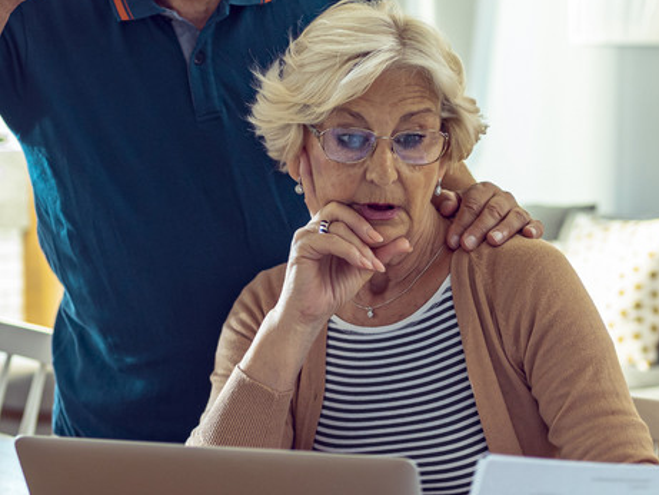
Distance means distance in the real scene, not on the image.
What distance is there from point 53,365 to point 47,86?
1.15 ft

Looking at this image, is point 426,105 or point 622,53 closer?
point 426,105

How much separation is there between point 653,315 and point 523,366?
2868 mm

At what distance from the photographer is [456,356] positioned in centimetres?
152

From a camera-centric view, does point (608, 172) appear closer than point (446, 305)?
No

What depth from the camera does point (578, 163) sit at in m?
5.02

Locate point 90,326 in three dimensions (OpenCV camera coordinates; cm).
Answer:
(-28, 9, 168)

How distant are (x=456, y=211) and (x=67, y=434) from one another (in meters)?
0.55

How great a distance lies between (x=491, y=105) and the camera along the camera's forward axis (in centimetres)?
531

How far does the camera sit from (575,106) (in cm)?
500

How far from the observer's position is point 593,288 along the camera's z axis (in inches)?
172

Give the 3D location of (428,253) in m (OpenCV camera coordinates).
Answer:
(0.11, 0.01, 1.59)

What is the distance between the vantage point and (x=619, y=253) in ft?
14.3

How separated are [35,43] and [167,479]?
0.74m

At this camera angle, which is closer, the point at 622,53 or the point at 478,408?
the point at 478,408

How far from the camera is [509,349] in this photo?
4.97 feet

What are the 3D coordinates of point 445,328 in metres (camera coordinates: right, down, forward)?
(0.13, 0.09, 1.54)

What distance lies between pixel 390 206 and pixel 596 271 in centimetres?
295

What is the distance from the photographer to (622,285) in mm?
4304

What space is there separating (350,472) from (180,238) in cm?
70

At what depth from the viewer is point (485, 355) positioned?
4.95 feet
